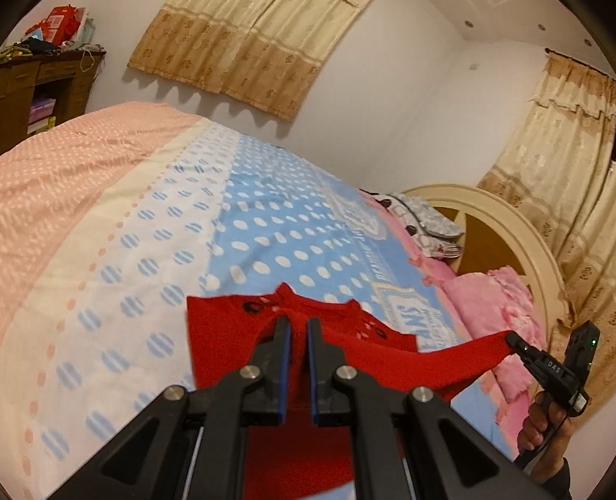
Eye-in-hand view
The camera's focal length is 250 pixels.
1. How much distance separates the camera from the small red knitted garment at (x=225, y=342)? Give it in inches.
9.6
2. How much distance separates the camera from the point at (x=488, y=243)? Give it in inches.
44.5
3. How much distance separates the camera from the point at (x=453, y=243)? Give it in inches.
50.8
